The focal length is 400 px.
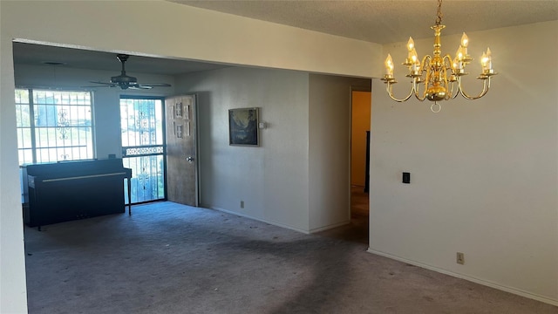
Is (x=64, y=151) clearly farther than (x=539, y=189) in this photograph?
Yes

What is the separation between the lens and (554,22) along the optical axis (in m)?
3.29

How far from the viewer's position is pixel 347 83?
5.88m

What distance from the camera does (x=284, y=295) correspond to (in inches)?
144

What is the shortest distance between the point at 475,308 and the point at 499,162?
1299 mm

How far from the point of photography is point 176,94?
25.3 ft

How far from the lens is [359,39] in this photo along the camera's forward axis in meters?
4.14

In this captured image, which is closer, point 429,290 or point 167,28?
point 167,28

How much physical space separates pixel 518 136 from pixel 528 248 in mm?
981

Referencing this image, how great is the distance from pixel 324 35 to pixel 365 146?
5.53 metres

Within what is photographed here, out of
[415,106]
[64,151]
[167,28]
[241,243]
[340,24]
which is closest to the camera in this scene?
[167,28]

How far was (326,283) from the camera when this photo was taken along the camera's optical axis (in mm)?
3889

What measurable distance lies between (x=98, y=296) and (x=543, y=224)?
396cm

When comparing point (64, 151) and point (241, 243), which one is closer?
point (241, 243)

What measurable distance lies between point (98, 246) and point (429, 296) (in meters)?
3.90

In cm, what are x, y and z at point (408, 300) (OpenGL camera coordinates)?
(113, -125, -353)

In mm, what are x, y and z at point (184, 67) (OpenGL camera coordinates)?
(-1550, 1464, -6613)

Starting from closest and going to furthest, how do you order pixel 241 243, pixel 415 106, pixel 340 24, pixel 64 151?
pixel 340 24 → pixel 415 106 → pixel 241 243 → pixel 64 151

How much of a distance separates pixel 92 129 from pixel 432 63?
6256mm

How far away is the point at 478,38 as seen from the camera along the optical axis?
3.71 metres

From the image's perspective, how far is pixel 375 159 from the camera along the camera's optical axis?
4.62m

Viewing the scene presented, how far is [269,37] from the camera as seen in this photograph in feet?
11.0

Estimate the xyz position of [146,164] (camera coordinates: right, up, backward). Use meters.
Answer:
(-2.57, -0.14, -7.79)
